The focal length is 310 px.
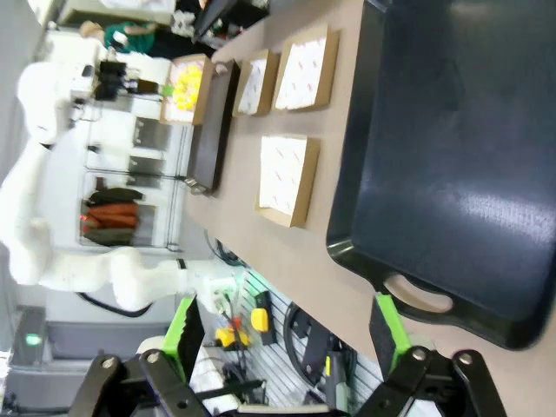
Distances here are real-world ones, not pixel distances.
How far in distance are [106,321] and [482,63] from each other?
4.849m

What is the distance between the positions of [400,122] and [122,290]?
83.6cm

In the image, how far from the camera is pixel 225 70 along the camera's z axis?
829 mm

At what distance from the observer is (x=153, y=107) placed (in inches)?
139.95

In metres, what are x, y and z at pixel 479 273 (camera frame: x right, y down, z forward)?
(0.190, 0.054, 0.252)

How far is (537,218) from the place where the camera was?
205 millimetres

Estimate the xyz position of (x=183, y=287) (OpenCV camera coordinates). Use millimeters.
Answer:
(-297, 226, 938)

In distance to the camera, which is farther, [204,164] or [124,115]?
[124,115]

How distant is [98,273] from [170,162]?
3.282 meters

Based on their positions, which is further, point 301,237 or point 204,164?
point 204,164

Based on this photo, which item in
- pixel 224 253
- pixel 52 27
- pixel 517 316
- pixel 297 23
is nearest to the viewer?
pixel 517 316

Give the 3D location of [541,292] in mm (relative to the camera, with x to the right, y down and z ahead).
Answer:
(224, 66, 195)

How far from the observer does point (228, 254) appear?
3.329 feet

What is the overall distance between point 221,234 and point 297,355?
1.174 feet

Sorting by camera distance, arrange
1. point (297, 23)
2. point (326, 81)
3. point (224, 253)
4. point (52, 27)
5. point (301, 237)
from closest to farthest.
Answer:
1. point (326, 81)
2. point (301, 237)
3. point (297, 23)
4. point (224, 253)
5. point (52, 27)

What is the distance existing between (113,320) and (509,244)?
478.2 centimetres

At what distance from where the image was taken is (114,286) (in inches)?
33.18

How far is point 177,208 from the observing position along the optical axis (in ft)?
13.313

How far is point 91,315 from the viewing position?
378.4 cm

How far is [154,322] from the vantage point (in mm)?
4268

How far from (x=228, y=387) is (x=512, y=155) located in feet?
2.300

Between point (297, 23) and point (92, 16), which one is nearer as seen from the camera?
point (297, 23)

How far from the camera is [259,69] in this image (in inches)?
24.53
